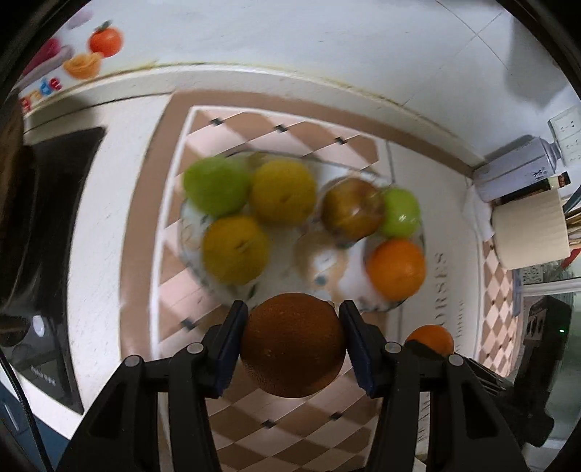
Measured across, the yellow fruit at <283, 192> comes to 56 millimetres.
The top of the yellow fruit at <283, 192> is 65 millimetres above the work surface.
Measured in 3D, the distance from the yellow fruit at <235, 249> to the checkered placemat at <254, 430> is 213 millimetres.
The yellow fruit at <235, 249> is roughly 54 millimetres across.
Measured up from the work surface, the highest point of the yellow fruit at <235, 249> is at 67 millimetres.
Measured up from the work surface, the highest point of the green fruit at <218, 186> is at 67 millimetres.
